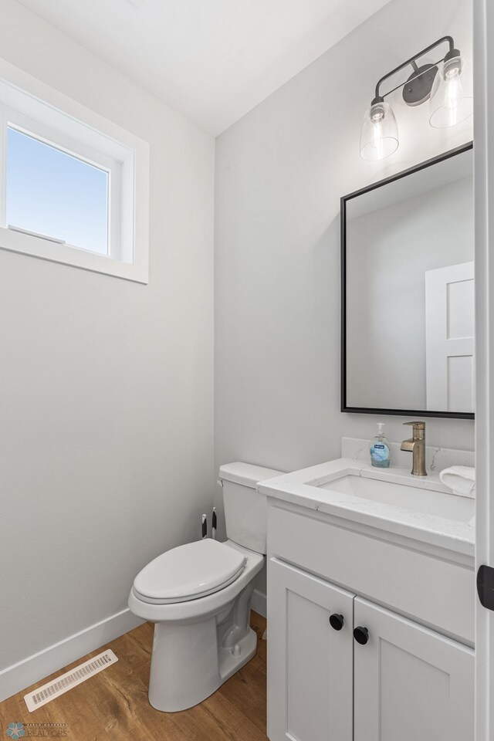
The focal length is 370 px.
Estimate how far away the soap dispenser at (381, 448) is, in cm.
130.7
